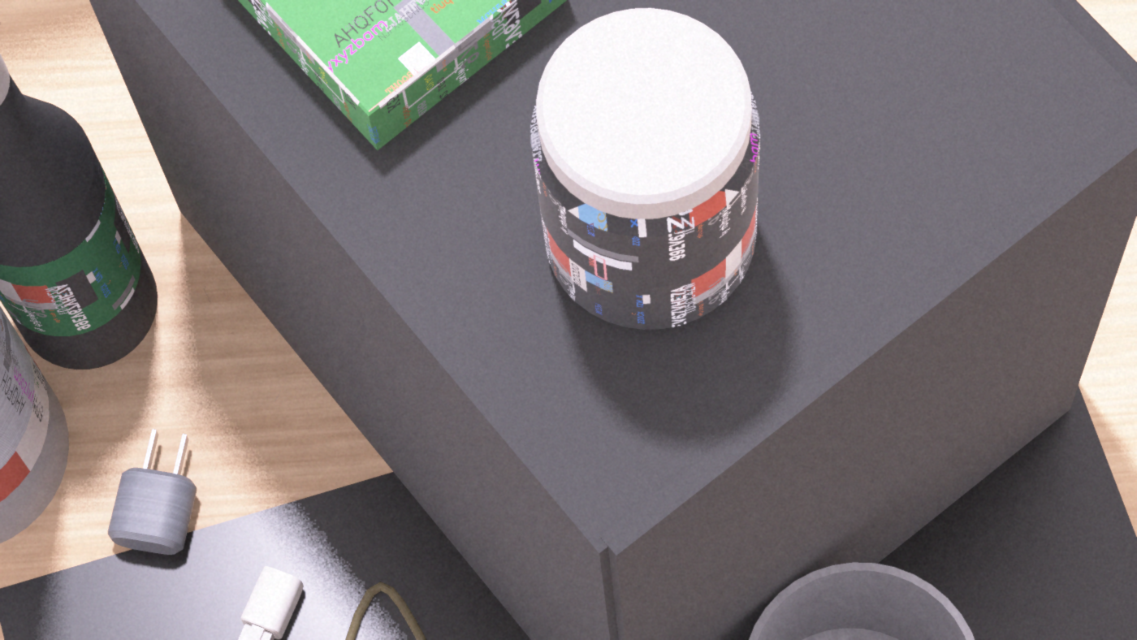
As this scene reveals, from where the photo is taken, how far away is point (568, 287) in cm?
92.4

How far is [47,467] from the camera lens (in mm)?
1196

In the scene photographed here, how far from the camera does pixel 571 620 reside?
1.05 meters

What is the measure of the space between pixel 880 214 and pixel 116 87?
454 millimetres

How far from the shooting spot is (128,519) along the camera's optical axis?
119.0 cm

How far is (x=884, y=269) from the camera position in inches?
36.83

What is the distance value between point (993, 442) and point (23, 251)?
0.38 meters

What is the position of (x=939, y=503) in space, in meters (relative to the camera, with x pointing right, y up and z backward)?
(0.147, -0.073, -1.179)

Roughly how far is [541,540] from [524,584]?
0.358 feet

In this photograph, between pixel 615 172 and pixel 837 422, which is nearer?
pixel 615 172

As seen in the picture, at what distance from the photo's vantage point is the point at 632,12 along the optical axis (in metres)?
0.86

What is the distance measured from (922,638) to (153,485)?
0.31m

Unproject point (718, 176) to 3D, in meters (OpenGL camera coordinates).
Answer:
(0.042, 0.041, -0.841)

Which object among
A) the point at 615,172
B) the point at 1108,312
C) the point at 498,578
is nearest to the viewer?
the point at 615,172

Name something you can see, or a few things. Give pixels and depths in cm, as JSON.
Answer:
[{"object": "jar", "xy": [646, 168], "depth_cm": 84.0}]

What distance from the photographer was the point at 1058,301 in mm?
1042

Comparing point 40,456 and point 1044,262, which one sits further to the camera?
point 40,456

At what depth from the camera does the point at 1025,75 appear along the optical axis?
95.7 cm
